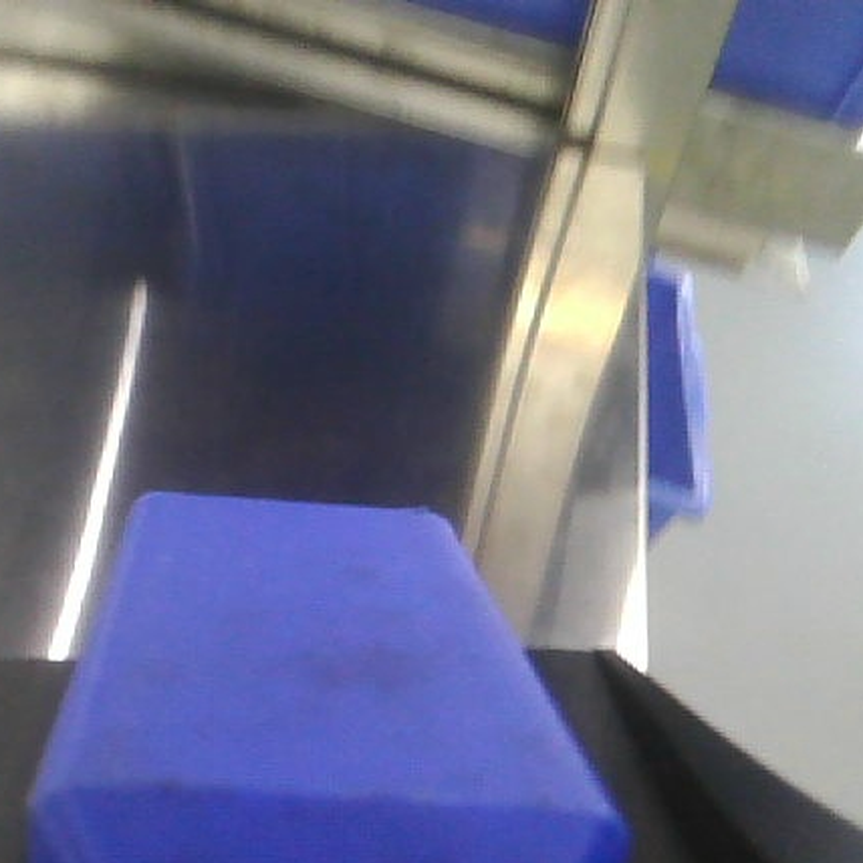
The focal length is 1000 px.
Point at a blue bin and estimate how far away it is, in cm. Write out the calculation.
Position in the image: (315, 765)
Edges: (55, 730), (565, 730)
Size in pixels = 565 - 55 = 510 px
Real size ≈ 3.8 cm
Depth = focal length × real size / size in pixels = 1000 × 3.8 / 510 = 7.5 cm
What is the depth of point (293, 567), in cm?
10.2
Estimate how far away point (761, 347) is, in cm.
159.7
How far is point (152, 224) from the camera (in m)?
0.480
